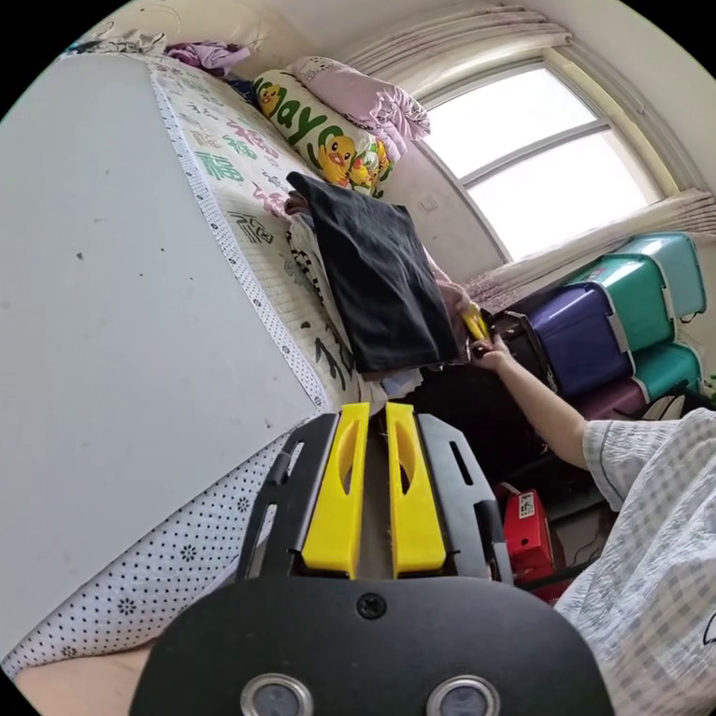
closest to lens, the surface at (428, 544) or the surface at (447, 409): The surface at (428, 544)
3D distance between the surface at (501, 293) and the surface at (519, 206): 31.0 in
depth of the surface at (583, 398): 35.7 in
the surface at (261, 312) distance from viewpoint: 10.3 in
